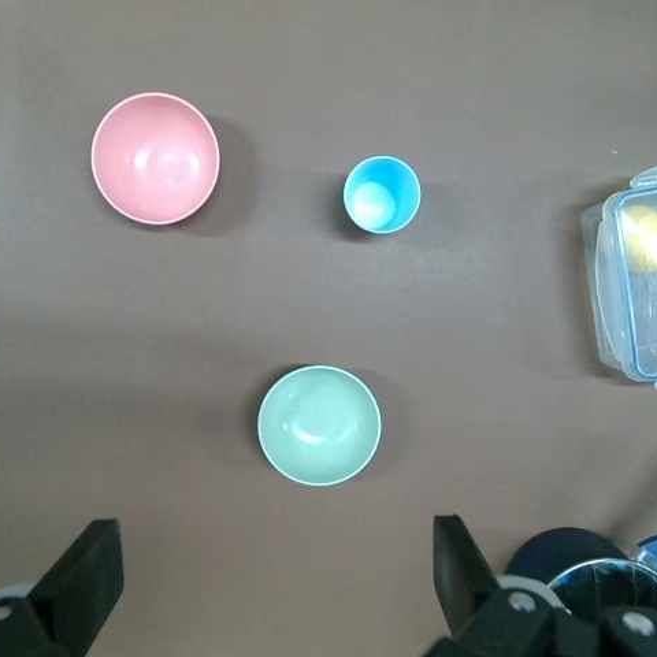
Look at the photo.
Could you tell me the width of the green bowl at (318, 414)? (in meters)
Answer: Approximately 0.139 meters.
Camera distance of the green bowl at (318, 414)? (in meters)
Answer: Approximately 0.624 meters.
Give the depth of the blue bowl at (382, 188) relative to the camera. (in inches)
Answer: Approximately 23.6 inches.
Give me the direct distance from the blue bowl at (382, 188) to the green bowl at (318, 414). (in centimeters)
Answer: Approximately 27.1 centimeters.
